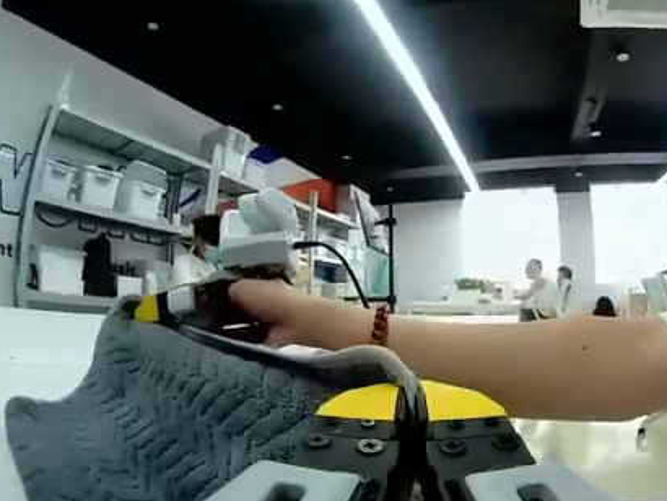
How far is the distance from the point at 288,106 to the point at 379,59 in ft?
3.776

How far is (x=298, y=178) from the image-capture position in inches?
186.82

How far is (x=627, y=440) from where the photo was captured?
4.016 ft

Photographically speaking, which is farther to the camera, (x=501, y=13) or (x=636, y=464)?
(x=501, y=13)

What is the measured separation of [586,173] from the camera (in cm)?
434.5

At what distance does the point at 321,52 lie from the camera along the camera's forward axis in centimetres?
256.2

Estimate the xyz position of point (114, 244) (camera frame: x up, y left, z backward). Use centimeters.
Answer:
(1.6, 190.2, -252.1)

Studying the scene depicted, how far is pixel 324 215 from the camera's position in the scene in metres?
4.310

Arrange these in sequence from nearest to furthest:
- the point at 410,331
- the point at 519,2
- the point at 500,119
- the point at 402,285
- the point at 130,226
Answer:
1. the point at 410,331
2. the point at 519,2
3. the point at 130,226
4. the point at 500,119
5. the point at 402,285

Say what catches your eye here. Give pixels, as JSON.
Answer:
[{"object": "shelves", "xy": [108, 189]}]

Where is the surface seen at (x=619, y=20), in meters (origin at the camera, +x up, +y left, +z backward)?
(1.446, -1.678, -1.198)

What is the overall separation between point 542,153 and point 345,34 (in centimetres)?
348.0

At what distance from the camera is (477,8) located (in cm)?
193.6

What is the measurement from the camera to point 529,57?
2.331 metres

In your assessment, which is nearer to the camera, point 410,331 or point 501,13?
point 410,331

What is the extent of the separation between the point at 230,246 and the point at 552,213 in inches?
229.21

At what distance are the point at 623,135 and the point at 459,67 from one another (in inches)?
107.95

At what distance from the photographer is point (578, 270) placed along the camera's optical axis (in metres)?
4.458
